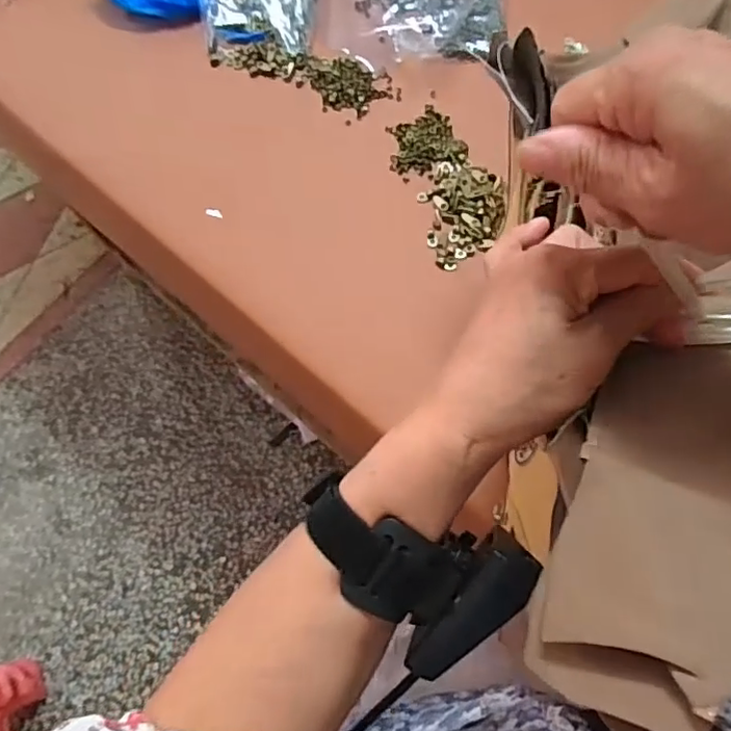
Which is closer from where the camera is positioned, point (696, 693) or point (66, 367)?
point (696, 693)

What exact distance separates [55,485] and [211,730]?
131.6 centimetres

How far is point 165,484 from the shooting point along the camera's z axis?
1.316m

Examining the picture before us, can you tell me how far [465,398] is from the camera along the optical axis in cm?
22.8

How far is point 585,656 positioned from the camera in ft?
0.661

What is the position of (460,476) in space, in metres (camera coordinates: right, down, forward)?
(0.038, 0.044, 0.233)

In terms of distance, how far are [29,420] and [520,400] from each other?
149.9 centimetres

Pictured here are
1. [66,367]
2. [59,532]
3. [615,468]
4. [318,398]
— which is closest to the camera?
[615,468]

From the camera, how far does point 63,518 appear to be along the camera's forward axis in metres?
1.355

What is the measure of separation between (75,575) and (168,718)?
121.9 centimetres

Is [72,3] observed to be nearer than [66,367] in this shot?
Yes

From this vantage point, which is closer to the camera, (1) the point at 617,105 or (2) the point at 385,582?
(1) the point at 617,105

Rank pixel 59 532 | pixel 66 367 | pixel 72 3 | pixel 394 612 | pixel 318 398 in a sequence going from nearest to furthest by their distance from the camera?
pixel 394 612 < pixel 318 398 < pixel 72 3 < pixel 59 532 < pixel 66 367

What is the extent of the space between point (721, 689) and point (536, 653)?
6.0 cm

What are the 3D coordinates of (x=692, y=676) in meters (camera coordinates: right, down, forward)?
(0.100, 0.095, 0.175)

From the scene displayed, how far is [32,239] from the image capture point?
1.811 meters

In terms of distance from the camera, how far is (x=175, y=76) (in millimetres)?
615

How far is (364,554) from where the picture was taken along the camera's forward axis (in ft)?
0.776

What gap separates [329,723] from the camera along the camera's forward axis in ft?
0.810

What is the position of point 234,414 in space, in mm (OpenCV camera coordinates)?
(-274, 107, 1344)

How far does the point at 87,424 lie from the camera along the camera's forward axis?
1.410 metres

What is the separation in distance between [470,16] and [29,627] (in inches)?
54.34

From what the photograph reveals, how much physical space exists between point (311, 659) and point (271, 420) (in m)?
1.118
